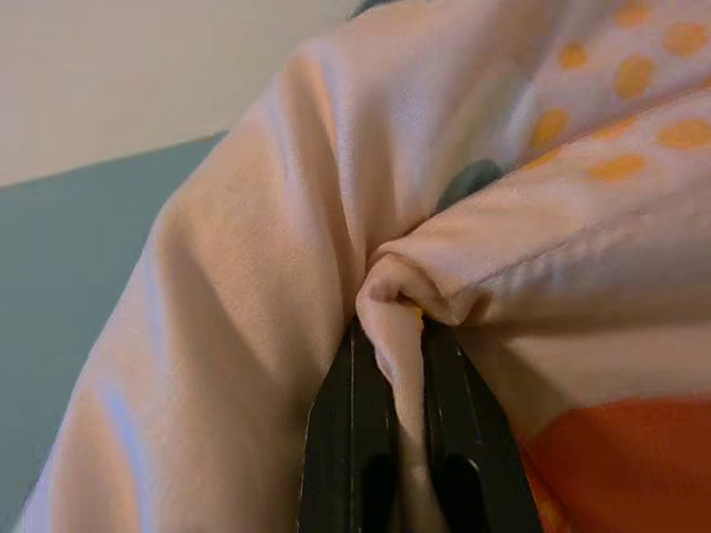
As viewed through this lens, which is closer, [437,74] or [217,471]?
[217,471]

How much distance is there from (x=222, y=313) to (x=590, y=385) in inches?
2.98

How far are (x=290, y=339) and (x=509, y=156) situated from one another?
61 millimetres

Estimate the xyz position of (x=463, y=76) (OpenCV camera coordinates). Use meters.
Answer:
(0.022, -0.038, 0.094)

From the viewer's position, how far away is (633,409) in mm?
88

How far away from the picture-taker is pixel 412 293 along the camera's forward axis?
81mm

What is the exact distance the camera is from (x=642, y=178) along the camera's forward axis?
0.079m

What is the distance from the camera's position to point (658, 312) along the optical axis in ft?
0.273

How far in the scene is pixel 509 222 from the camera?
0.267ft

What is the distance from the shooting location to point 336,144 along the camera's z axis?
9.5cm

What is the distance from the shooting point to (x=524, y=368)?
0.092 meters

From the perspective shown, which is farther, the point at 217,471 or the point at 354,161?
the point at 354,161

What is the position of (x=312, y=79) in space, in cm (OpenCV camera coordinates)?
(-0.9, -3.9, 9.6)

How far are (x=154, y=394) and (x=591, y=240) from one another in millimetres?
80

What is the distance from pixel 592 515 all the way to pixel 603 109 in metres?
0.079

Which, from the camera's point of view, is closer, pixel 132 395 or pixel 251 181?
pixel 132 395

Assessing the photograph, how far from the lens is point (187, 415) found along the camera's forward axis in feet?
0.236

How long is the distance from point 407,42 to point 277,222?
4.4cm

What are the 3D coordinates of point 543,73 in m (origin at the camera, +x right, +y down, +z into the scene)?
(0.039, -0.039, 0.094)

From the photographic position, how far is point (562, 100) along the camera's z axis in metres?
0.092

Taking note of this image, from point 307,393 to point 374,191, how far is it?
0.136 feet
